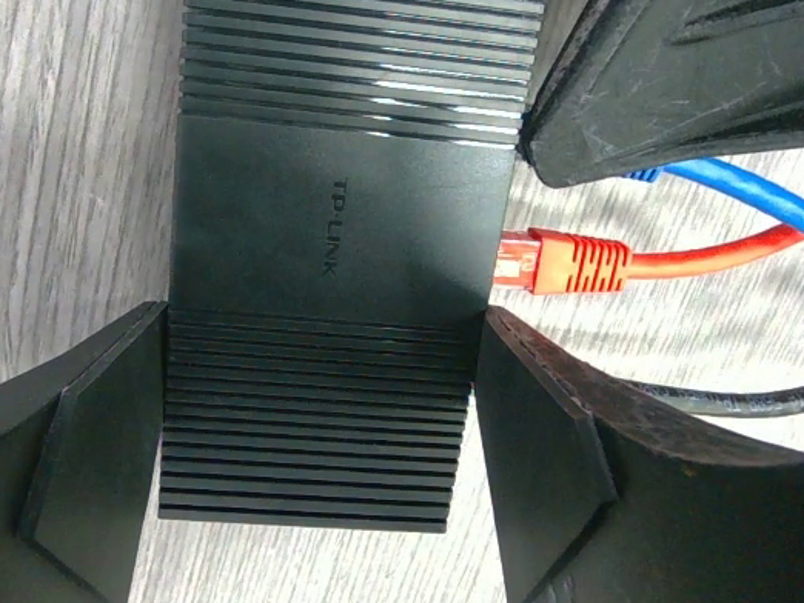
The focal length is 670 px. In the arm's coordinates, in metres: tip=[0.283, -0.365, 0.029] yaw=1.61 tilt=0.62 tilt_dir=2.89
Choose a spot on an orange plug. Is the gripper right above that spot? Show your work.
Orange plug: pixel (561, 259)
Where the gripper would land: (313, 317)
Offset right in the picture ≈ 0.053 m
Offset up in the picture ≈ 0.014 m
Picture right, in the arm's axes = (cos(yaw), sin(yaw)) = (cos(1.61), sin(1.61)) = (-0.039, 0.999)
Picture up, in the arm's axes = (-sin(yaw), cos(yaw)) = (-0.999, -0.039)
Move = offset right × picture right + offset up × picture up = 0.053 × (-0.039, 0.999) + 0.014 × (-0.999, -0.039) = (-0.016, 0.052) m
New position = tip + move = (0.283, -0.365) + (-0.016, 0.052) = (0.267, -0.313) m
Distance to move = √((-0.016)² + 0.052²) = 0.054 m
Lined up (within 0.02 m)? 0.054 ≥ 0.02, so no
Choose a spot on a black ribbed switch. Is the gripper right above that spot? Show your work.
Black ribbed switch: pixel (345, 203)
Where the gripper would land: (313, 317)
Offset right in the picture ≈ 0.003 m
Offset up in the picture ≈ 0.029 m
Picture right, in the arm's axes = (cos(yaw), sin(yaw)) = (cos(1.61), sin(1.61)) = (-0.039, 0.999)
Picture up, in the arm's axes = (-sin(yaw), cos(yaw)) = (-0.999, -0.039)
Move = offset right × picture right + offset up × picture up = 0.003 × (-0.039, 0.999) + 0.029 × (-0.999, -0.039) = (-0.029, 0.002) m
New position = tip + move = (0.283, -0.365) + (-0.029, 0.002) = (0.254, -0.363) m
Distance to move = √((-0.029)² + 0.002²) = 0.029 m
Lined up (within 0.02 m)? 0.029 ≥ 0.02, so no
